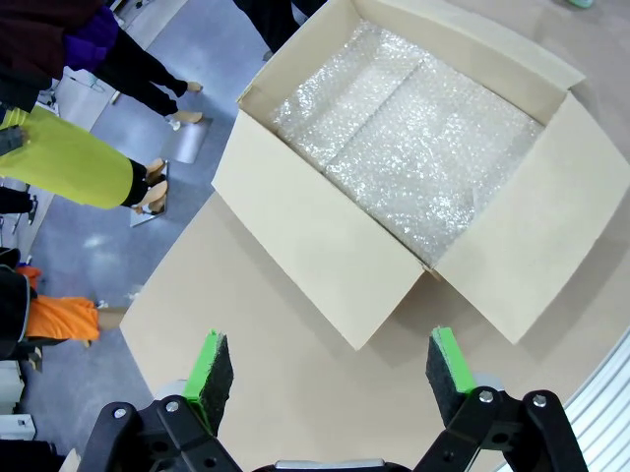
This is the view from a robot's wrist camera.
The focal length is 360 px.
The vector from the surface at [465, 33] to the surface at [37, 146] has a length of 177.0 centimeters.
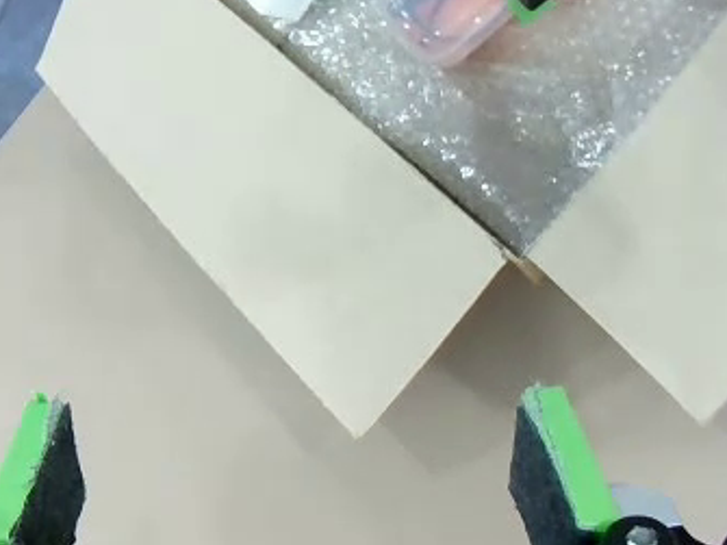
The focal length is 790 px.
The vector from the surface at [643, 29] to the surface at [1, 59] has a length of 177.6 centimeters.
